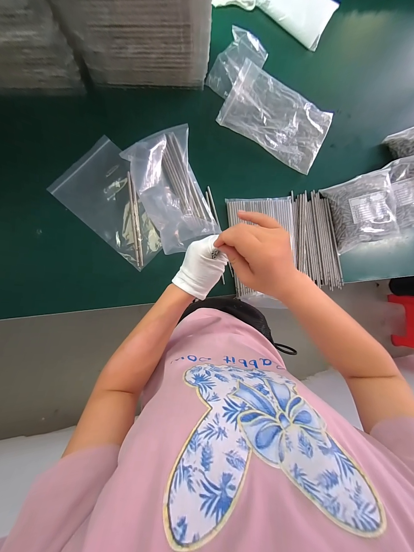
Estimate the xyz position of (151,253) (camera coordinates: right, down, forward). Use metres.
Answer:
(-0.142, -0.058, 0.512)

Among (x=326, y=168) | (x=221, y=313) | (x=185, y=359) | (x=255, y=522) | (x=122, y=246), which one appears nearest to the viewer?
(x=255, y=522)

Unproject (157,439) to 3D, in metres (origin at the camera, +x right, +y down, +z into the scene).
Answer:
(-0.043, 0.142, 0.174)

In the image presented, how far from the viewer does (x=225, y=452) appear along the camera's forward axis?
168 millimetres

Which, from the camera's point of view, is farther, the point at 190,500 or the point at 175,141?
the point at 175,141

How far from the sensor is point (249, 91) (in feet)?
1.778

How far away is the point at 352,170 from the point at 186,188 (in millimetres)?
473

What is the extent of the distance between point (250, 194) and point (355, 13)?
0.709 meters

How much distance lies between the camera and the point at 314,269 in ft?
1.861

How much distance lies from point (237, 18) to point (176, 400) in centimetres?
89.8

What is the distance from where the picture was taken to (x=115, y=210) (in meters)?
0.509

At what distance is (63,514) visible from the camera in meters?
0.149

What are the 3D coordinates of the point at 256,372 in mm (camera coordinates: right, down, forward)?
(64, 125, 262)

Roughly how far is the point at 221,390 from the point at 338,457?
4.26 inches

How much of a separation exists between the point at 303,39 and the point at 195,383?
2.894 ft

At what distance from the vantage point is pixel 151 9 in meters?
0.363

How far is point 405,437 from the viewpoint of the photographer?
20.2 centimetres

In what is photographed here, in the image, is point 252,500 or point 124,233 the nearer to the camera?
point 252,500

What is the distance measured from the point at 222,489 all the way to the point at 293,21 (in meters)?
0.953

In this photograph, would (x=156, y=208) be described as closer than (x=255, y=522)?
No

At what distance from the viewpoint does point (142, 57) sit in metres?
0.440

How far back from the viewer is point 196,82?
1.677ft

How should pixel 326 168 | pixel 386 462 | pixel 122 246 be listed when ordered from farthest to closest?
pixel 326 168 → pixel 122 246 → pixel 386 462
